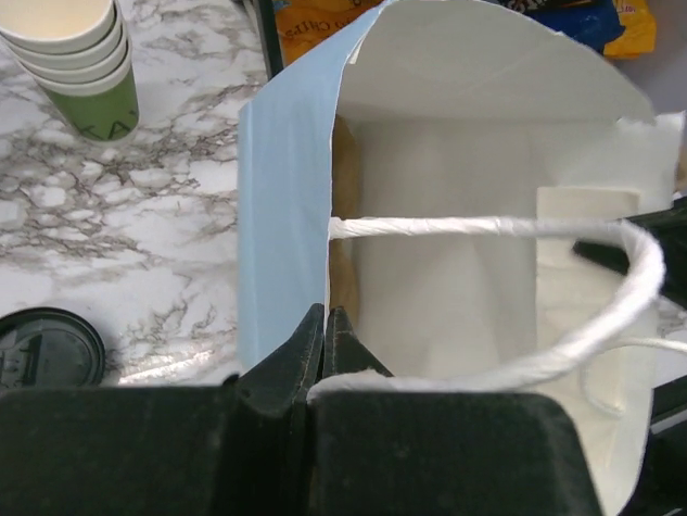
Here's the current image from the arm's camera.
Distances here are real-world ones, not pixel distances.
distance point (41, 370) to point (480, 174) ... 14.3 inches.
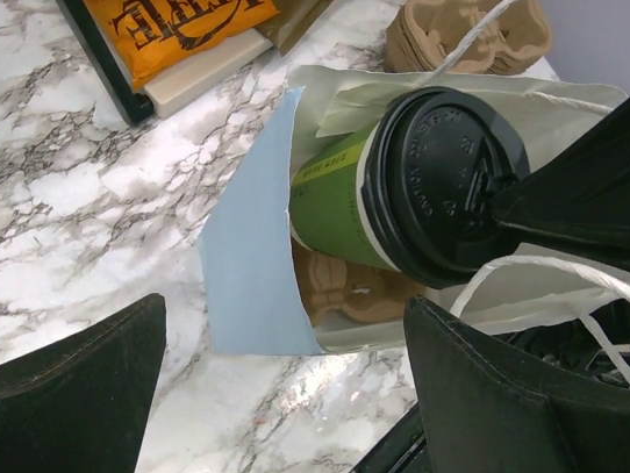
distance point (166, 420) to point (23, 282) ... 6.4 inches.
